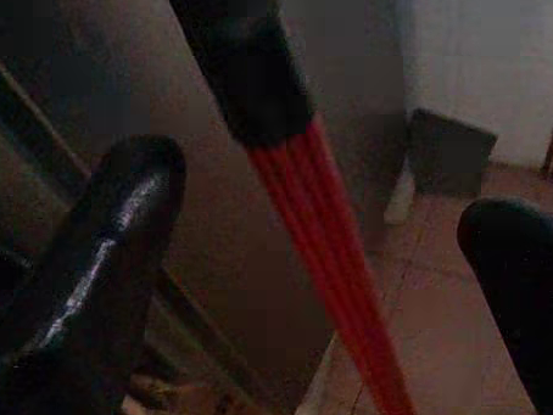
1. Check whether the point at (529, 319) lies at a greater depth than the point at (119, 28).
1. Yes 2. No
2
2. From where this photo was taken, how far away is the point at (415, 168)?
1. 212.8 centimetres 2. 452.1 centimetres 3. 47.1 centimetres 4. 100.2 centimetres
4
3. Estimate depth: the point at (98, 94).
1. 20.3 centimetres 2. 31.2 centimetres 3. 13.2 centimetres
2
